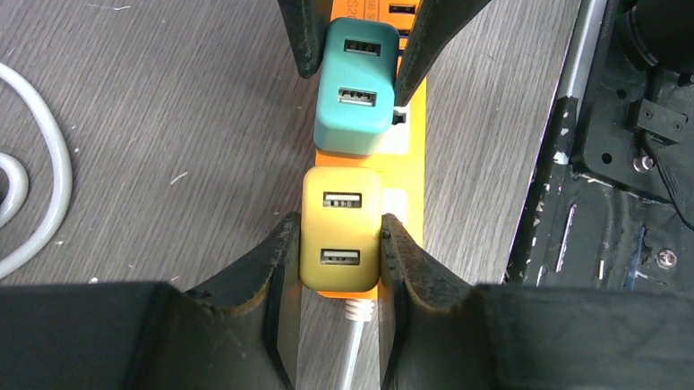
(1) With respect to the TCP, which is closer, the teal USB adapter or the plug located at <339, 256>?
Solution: the plug
